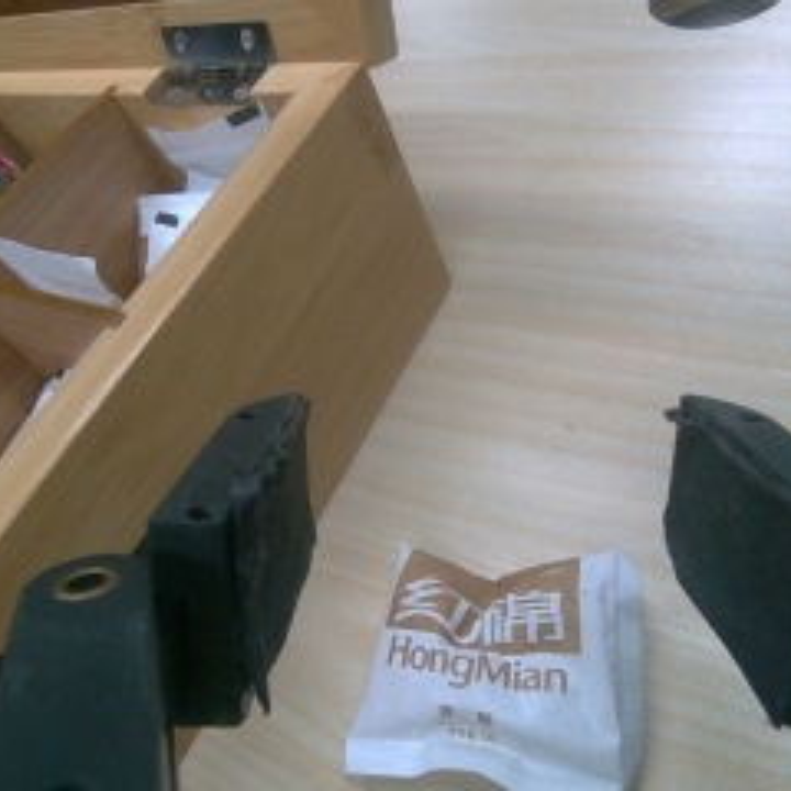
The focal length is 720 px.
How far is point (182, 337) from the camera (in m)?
0.134
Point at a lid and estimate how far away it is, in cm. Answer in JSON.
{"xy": [1, 44], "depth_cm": 22.5}
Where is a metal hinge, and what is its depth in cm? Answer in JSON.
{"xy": [222, 54], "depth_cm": 18.2}
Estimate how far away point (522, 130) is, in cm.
25.2
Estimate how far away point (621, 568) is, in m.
0.140
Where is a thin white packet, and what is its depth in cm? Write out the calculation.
Location: (505, 683)
Opposite edges: (375, 667), (642, 671)
Apparent size = sqrt((642 - 375)^2 + (671 - 667)^2) = 267 px
True size ≈ 5.2 cm
Distance = focal length * true size / apparent size = 720 * 5.2 / 267 = 14.0 cm
